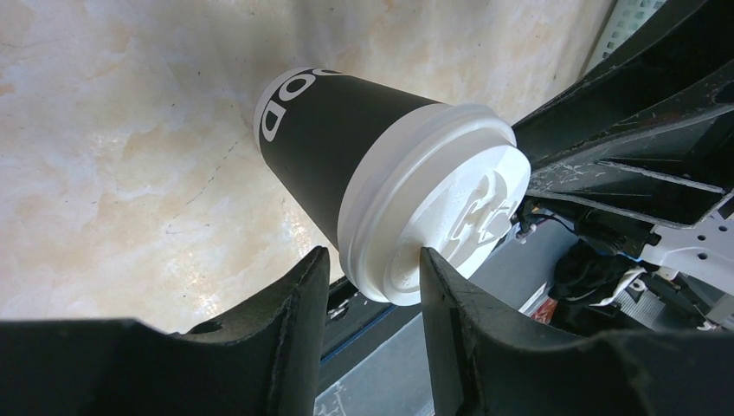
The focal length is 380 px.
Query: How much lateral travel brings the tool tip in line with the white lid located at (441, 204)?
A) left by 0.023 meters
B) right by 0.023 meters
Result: B
